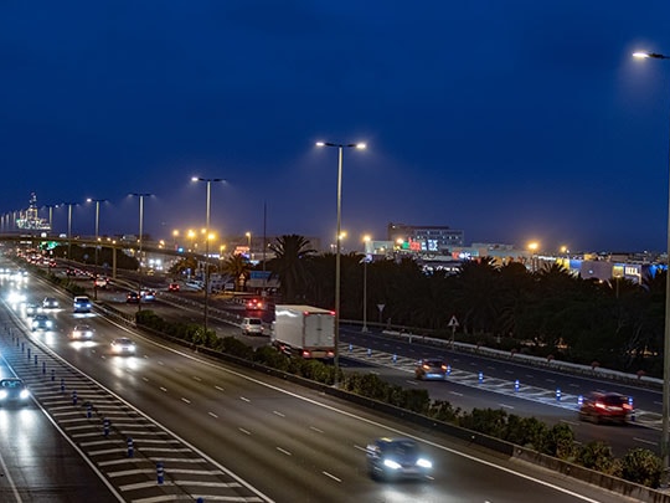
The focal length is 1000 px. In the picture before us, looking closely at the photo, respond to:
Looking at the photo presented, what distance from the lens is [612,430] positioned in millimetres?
35305

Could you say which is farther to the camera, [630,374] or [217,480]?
[630,374]

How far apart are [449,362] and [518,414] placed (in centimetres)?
2173

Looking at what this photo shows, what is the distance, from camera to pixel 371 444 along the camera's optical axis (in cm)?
2914

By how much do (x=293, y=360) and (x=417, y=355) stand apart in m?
16.4

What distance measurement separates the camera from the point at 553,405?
136ft

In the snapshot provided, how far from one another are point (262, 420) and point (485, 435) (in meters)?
8.64

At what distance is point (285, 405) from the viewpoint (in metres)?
39.7

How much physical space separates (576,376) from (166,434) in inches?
1135

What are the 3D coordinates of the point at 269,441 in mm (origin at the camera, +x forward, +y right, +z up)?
(31187, -2037, -5934)

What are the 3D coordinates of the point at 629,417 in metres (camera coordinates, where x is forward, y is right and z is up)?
(36.87, 10.77, -6.08)

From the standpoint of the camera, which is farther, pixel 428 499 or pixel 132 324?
pixel 132 324

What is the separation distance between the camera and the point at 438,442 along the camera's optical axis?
3194 centimetres

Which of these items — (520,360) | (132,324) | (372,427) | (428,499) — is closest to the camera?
(428,499)

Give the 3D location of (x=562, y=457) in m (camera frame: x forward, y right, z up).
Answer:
(27.51, 6.22, -5.63)

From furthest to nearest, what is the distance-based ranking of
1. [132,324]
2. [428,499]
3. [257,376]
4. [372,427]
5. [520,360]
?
[132,324]
[520,360]
[257,376]
[372,427]
[428,499]

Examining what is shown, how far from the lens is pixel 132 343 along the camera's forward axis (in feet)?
202

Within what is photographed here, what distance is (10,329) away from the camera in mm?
75854

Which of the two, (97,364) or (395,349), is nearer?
(97,364)

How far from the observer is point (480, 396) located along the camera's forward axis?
4390cm

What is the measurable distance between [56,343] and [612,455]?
46.8 meters

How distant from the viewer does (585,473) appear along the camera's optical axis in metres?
25.6

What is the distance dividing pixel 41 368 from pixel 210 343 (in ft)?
39.3
